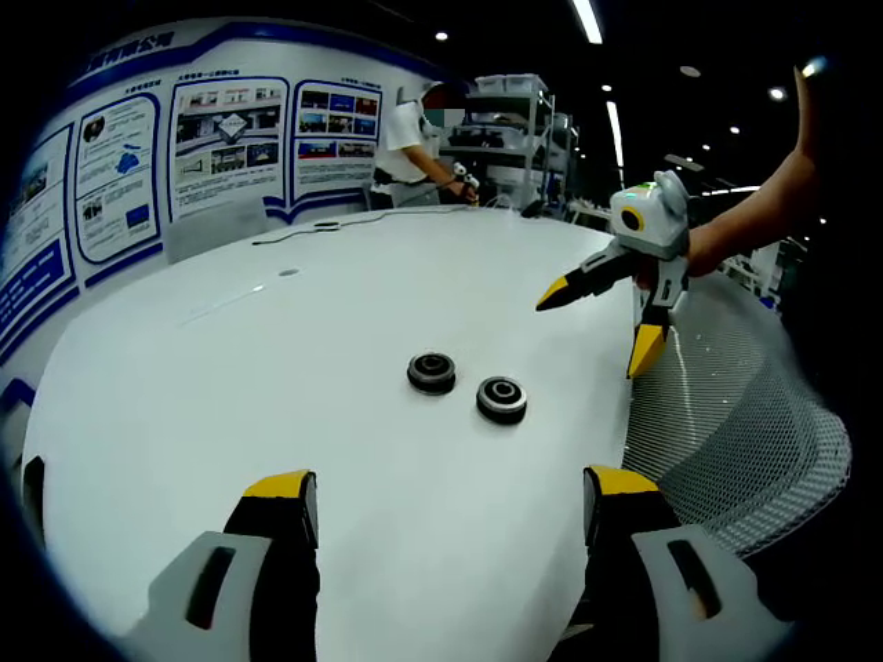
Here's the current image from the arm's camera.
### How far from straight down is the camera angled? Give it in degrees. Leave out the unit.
60

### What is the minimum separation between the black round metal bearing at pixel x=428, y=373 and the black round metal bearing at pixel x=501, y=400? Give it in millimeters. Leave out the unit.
26

